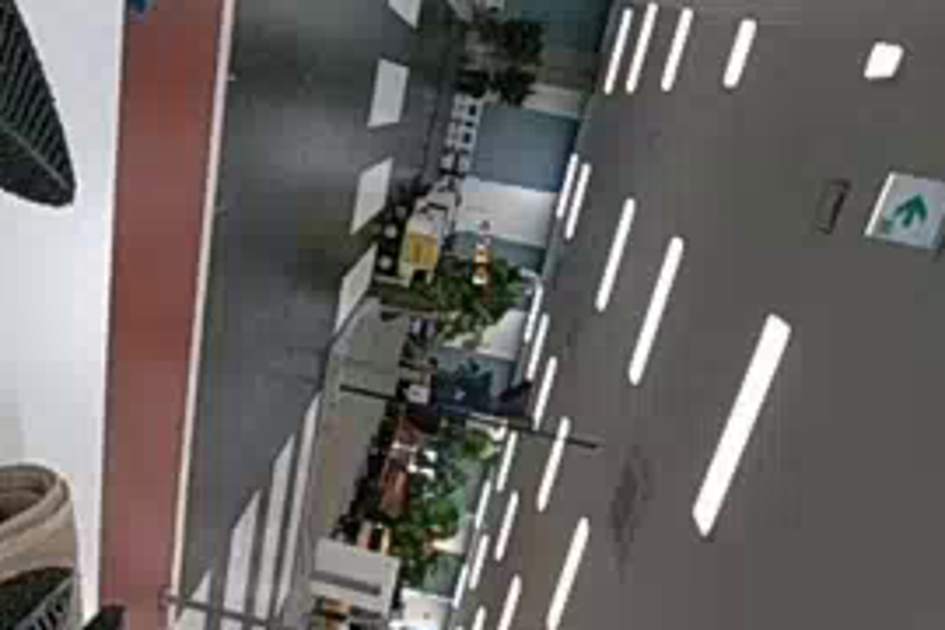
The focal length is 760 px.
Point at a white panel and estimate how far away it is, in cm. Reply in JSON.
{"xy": [890, 225], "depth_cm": 267.2}
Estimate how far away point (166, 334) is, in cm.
299.1
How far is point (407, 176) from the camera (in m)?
9.901
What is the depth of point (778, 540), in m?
3.462
